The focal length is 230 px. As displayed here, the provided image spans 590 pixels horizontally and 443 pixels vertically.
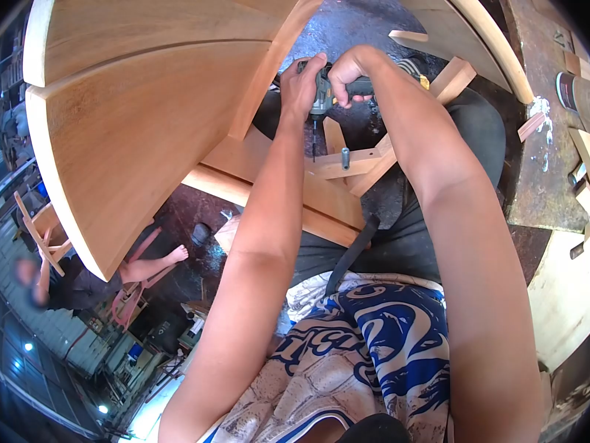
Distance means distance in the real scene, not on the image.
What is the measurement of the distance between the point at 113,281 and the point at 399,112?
166.5 cm

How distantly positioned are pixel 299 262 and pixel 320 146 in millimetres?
591

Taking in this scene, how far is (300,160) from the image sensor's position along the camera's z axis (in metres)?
0.32

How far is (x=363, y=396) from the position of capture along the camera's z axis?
149 mm

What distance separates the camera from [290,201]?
0.28 metres

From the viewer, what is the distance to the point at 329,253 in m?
0.44

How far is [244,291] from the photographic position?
21.9cm

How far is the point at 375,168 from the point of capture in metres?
0.45

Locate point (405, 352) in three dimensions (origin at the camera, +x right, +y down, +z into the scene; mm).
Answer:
(111, 127, 177)

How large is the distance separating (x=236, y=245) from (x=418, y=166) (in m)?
0.22

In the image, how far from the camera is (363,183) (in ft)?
1.58

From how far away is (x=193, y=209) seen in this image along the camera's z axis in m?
1.47

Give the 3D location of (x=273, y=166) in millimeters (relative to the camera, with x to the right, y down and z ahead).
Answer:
(-28, -74, 295)

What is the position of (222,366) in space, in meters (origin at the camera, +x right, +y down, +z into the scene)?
(-0.068, 0.136, 0.174)

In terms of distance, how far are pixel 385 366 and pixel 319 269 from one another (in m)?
0.29

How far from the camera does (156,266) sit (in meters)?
1.56

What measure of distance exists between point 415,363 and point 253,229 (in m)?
0.23
